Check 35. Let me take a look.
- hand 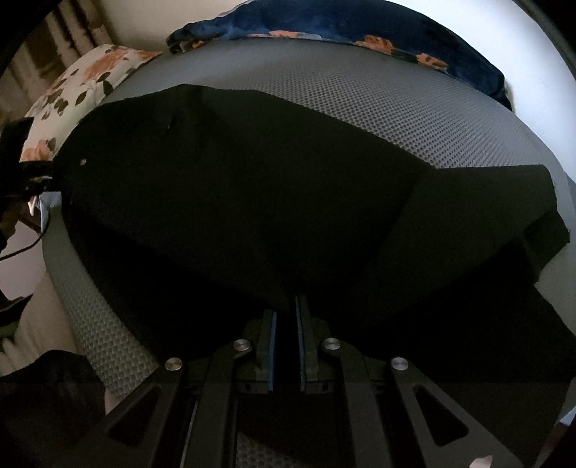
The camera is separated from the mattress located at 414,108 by 19.4 centimetres.
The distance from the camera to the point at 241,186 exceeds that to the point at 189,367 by 10.3 centimetres.
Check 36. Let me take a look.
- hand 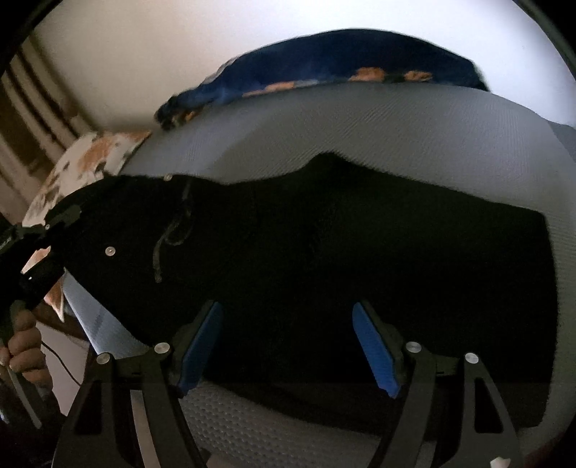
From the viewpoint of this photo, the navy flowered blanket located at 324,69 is 33.2 centimetres away.
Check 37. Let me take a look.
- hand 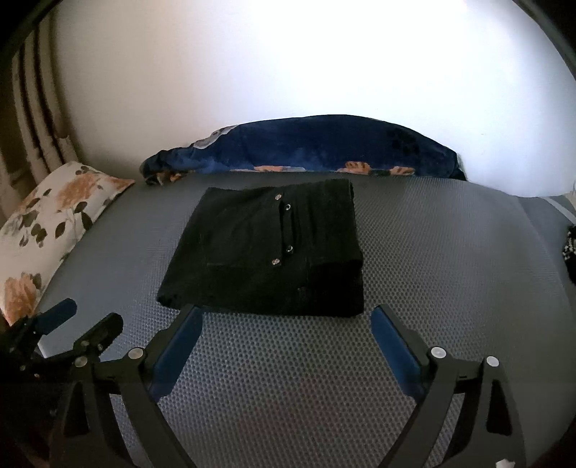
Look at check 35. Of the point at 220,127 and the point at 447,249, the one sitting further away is the point at 220,127.
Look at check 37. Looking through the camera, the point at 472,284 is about 22.6 centimetres away.
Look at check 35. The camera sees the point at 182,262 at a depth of 14.9 centimetres.
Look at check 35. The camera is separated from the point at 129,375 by 11.2 centimetres.
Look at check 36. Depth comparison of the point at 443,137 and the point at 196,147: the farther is the point at 196,147.
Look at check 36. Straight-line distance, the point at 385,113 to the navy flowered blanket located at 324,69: 17.6 centimetres.
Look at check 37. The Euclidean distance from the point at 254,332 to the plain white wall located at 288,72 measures 51.4 centimetres.
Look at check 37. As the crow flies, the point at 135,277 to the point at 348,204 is 35.6 centimetres.
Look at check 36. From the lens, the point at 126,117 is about 63.2 centimetres away.
